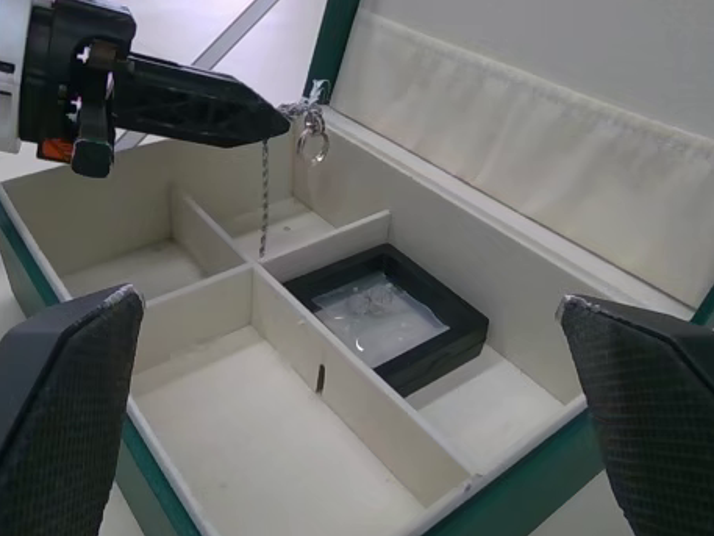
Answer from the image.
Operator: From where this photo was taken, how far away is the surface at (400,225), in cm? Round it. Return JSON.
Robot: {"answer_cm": 30}
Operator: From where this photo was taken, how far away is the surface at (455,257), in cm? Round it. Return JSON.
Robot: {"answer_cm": 28}
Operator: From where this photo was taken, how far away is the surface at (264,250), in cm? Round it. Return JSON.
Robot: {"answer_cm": 32}
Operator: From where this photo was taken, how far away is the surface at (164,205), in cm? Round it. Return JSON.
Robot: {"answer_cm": 31}
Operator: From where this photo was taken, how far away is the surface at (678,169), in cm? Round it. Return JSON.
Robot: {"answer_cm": 22}
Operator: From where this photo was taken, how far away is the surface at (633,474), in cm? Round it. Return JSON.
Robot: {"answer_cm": 9}
